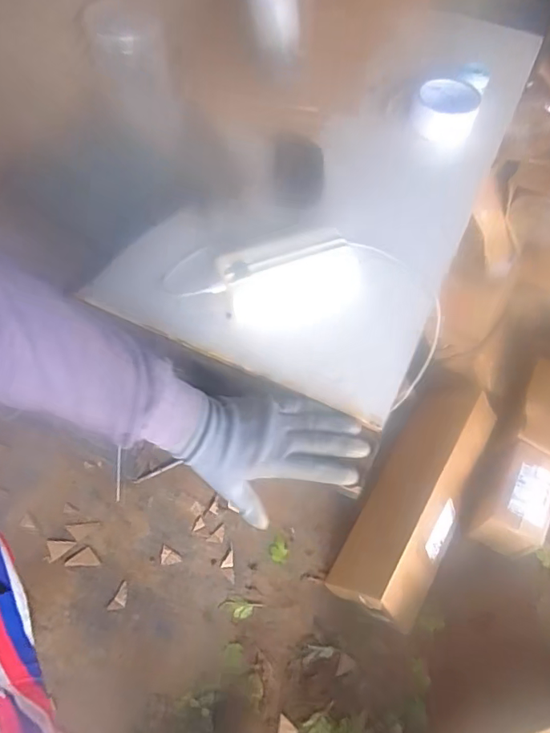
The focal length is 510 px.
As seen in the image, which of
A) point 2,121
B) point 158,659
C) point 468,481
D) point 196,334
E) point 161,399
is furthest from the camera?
point 468,481

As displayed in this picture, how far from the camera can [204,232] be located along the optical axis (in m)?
0.606

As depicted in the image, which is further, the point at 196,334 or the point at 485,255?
the point at 485,255

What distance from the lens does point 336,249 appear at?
567 millimetres

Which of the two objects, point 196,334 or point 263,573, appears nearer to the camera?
point 196,334

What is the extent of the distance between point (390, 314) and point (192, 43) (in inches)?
21.91

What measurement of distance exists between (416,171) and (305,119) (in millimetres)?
196

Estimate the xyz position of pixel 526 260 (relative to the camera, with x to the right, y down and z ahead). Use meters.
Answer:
(0.529, -0.223, 1.067)

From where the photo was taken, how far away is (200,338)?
55.3cm

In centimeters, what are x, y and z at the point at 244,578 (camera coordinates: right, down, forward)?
(-6.9, 47.4, 113.4)

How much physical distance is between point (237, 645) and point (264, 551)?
0.197m

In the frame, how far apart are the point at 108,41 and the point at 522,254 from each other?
0.871 meters

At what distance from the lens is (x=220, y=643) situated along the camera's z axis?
1.082m

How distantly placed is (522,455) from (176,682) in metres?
0.901

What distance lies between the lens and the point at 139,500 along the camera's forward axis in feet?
4.009

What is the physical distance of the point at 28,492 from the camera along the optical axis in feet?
3.902

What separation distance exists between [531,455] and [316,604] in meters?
0.593

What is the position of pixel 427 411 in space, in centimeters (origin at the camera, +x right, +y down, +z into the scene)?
(40.8, 11.9, 135.4)

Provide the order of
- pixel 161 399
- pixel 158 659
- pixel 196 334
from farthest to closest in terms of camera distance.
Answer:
1. pixel 158 659
2. pixel 196 334
3. pixel 161 399

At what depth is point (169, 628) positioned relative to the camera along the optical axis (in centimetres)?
110.8

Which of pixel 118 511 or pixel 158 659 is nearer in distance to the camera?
pixel 158 659

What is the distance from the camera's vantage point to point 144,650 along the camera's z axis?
1.081 metres

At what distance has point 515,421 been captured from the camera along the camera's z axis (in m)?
1.217
